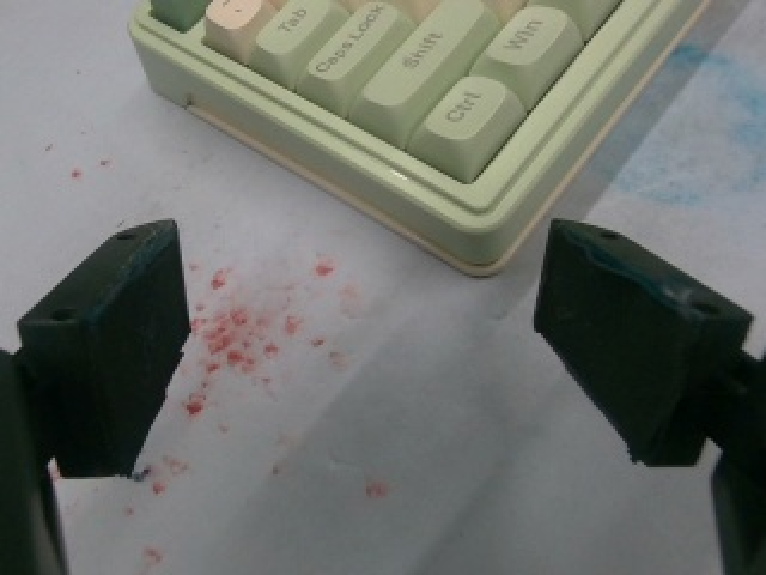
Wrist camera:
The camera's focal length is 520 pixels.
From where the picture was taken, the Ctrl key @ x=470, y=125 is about one hundred thirteen millimetres away.
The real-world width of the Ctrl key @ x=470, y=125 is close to twenty-three millimetres.
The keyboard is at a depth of one hundred eighteen millimetres.
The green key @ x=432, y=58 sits one hundred twenty-three millimetres from the camera.
